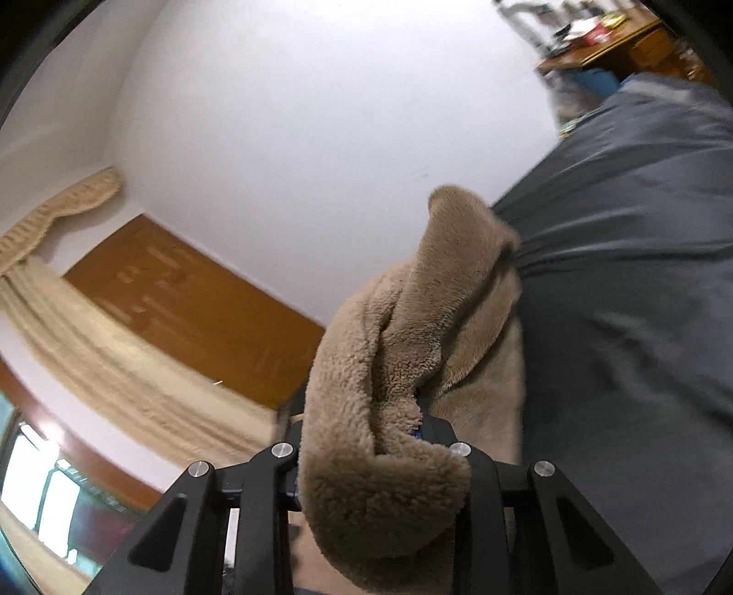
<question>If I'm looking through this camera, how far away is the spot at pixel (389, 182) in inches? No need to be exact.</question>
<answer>51</answer>
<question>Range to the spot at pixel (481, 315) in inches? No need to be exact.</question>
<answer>5</answer>
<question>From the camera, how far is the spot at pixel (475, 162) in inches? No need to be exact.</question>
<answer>47</answer>
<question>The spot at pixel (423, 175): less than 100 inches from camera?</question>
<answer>Yes.</answer>
